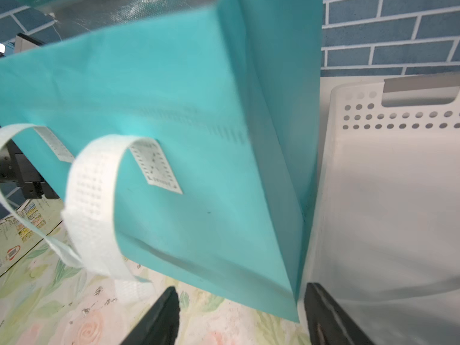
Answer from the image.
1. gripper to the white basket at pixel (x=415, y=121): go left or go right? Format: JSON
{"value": "right"}
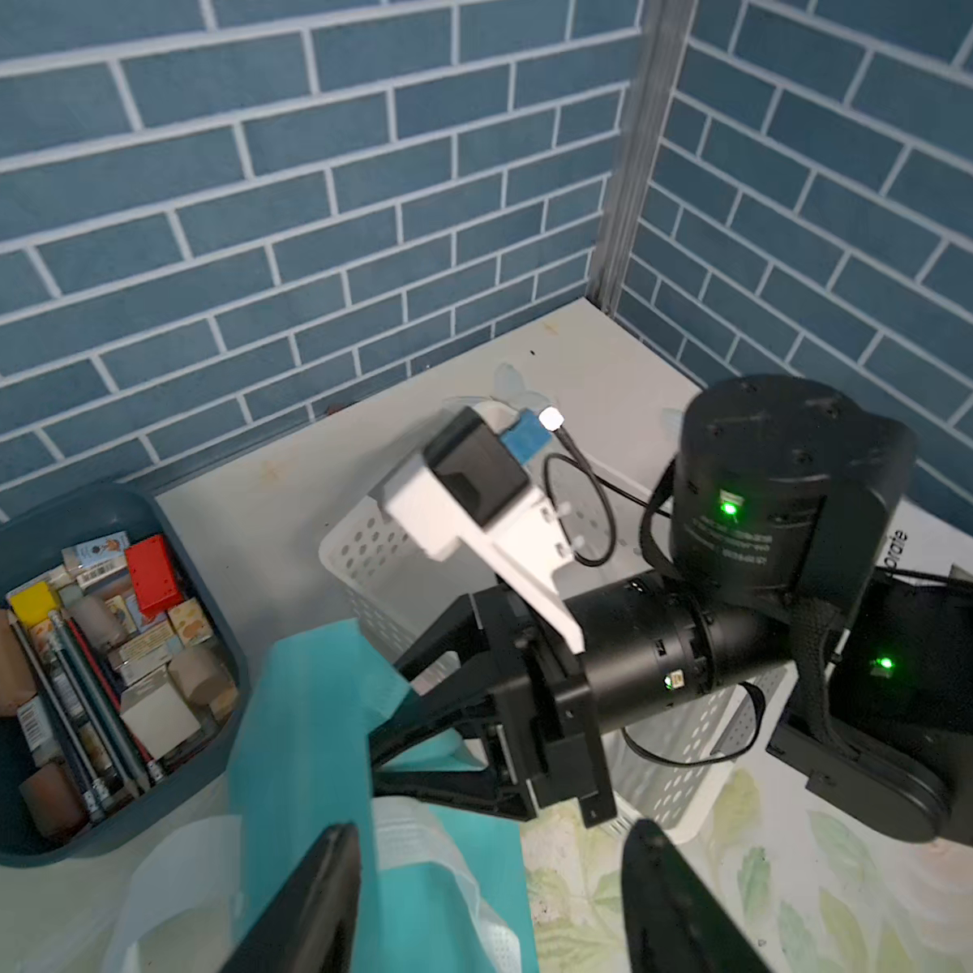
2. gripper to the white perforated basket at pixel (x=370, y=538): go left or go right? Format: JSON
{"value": "left"}
